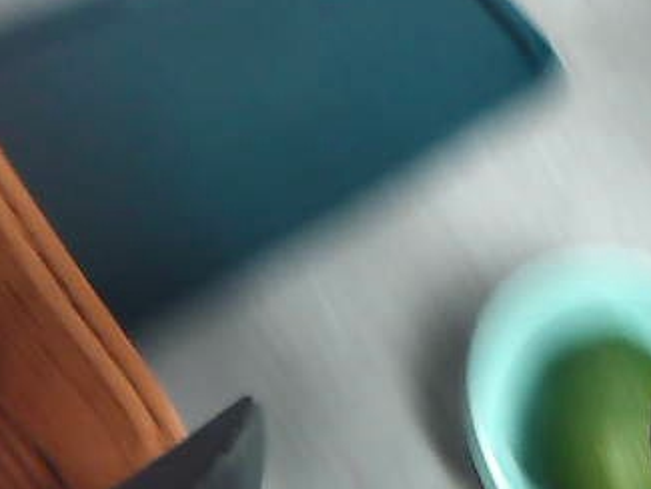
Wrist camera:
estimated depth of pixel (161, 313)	14.6in
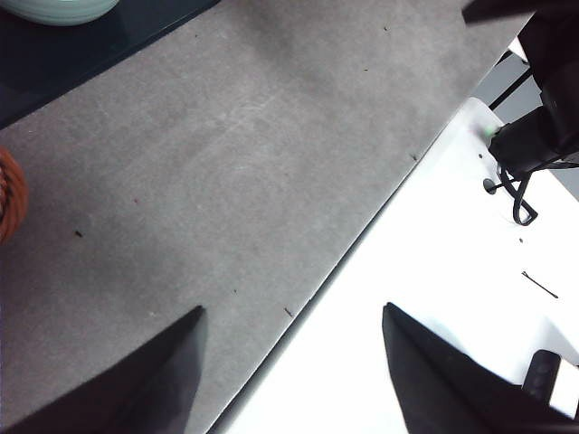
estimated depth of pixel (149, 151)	12.2in
